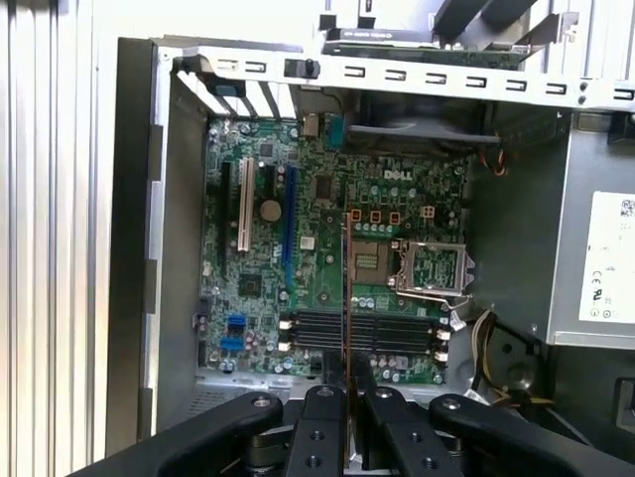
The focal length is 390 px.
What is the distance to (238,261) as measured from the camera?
1.232 ft

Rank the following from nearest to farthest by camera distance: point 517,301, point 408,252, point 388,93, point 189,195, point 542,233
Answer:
point 388,93
point 542,233
point 517,301
point 189,195
point 408,252

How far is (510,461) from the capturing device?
90 millimetres

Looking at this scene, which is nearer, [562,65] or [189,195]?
[562,65]

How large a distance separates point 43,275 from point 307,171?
0.29m

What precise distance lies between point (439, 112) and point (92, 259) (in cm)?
35.1

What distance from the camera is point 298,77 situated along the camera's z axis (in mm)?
211

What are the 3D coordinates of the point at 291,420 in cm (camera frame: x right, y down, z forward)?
(-0.8, 5.0, 11.0)

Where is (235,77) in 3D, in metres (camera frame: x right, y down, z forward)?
(-0.045, -0.089, 0.210)

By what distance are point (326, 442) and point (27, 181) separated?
1.413 feet

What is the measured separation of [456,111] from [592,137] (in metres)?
0.08

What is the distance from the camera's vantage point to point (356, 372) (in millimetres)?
143

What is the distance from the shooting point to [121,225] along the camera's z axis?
21.9 cm

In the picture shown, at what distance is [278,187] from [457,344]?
23.6 centimetres

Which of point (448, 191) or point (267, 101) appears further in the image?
point (448, 191)

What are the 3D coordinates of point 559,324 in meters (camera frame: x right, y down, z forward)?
(0.147, 0.050, 0.238)

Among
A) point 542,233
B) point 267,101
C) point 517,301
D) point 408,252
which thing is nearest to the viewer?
point 542,233

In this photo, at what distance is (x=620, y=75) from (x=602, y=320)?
0.926ft

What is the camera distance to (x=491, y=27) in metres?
0.37

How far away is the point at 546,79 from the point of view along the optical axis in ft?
0.69

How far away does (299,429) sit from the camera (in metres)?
0.09

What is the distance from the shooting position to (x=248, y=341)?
0.37m

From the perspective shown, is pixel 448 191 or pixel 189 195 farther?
pixel 448 191
